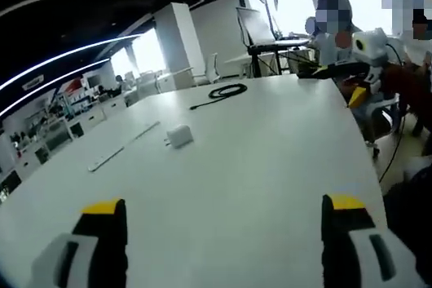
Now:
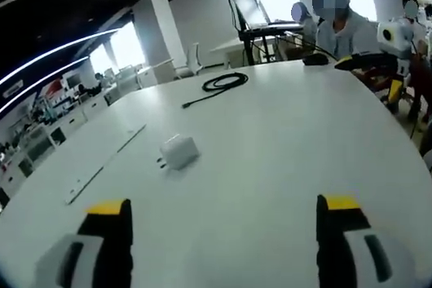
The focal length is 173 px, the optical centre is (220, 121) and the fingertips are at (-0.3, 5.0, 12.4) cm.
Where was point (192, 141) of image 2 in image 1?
[190, 129]
